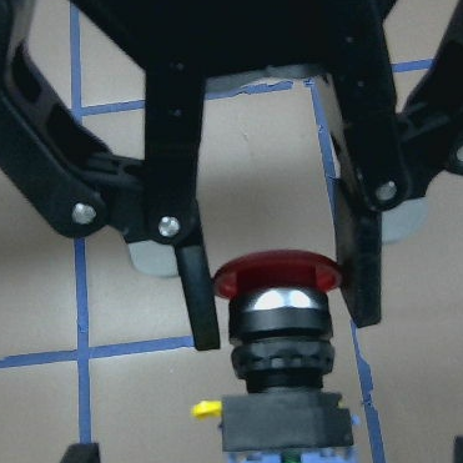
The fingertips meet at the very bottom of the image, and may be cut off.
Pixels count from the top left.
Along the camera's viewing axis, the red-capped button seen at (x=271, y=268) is 6 in out.
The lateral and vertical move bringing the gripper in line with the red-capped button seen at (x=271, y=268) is 0 in left and 2 in up.
